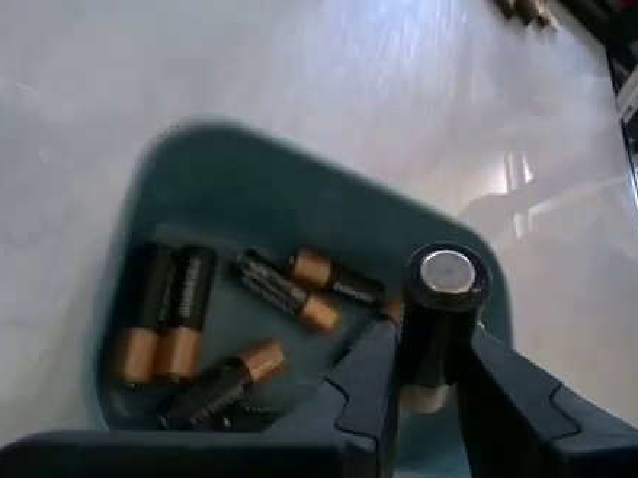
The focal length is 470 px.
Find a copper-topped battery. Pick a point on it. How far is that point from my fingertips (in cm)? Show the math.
Where the fingertips would meet: pixel (412, 348), depth ≈ 11.0 cm
Copper-topped battery: pixel (195, 266), depth ≈ 16.8 cm
Ahead = object depth − fingertip depth = 16.8 − 11.0 = 5.8 cm
Right of the fingertips ≈ -7.2 cm
Down from the fingertips ≈ -1.9 cm
Straight-line distance = √(ahead² + right² + down²) = √(5.8² + (-7.2)² + (-1.9)²) = 9.4 cm
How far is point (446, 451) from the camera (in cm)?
19.3
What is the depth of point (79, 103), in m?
0.177
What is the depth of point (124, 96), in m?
0.189
